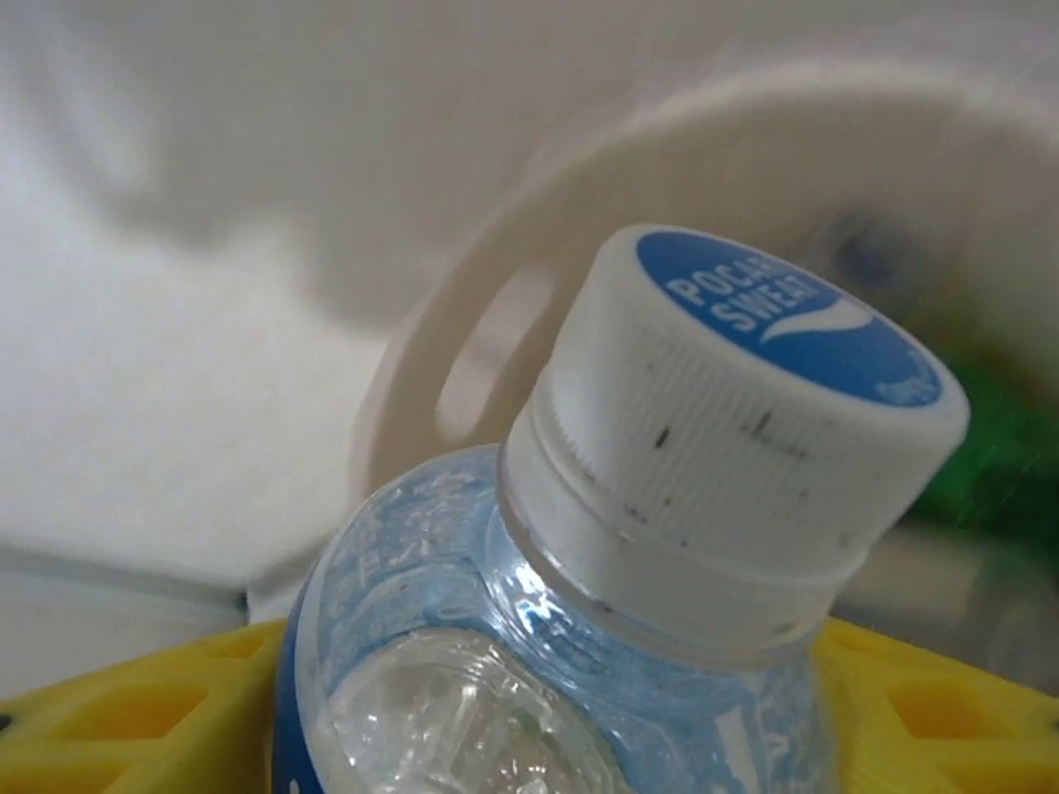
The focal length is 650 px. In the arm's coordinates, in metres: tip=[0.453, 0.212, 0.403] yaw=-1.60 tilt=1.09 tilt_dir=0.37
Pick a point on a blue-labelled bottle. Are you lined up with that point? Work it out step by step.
Blue-labelled bottle: pixel (575, 607)
Spot straight below the gripper: (533, 653)
Error right in the picture ≈ 0.021 m
Error up in the picture ≈ 0.001 m
Picture right, in the arm's axes = (cos(yaw), sin(yaw)) = (cos(-1.60), sin(-1.60)) = (-0.029, -1.000)
Picture up, in the arm's axes = (-sin(yaw), cos(yaw)) = (1.000, -0.029)
Move = error right · picture right + error up · picture up = 0.021 · (-0.029, -1.000) + 0.001 · (1.000, -0.029) = (0.000, -0.021) m
Goal = tip + move = (0.453, 0.212) + (0.000, -0.021) = (0.453, 0.191) m
Length of the move = √(0.000² + (-0.021)²) = 0.021 m
Lined up (within 0.02 m)? 0.021 ≥ 0.02, so no
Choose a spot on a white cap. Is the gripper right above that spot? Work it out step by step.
White cap: pixel (730, 425)
Spot straight below the gripper: (533, 653)
Error right in the picture ≈ 0.043 m
Error up in the picture ≈ 0.012 m
Picture right, in the arm's axes = (cos(yaw), sin(yaw)) = (cos(-1.60), sin(-1.60)) = (-0.029, -1.000)
Picture up, in the arm's axes = (-sin(yaw), cos(yaw)) = (1.000, -0.029)
Move = error right · picture right + error up · picture up = 0.043 · (-0.029, -1.000) + 0.012 · (1.000, -0.029) = (0.011, -0.043) m
Goal = tip + move = (0.453, 0.212) + (0.011, -0.043) = (0.464, 0.169) m
Length of the move = √(0.011² + (-0.043)²) = 0.044 m
Lined up (within 0.02 m)? 0.044 ≥ 0.02, so no
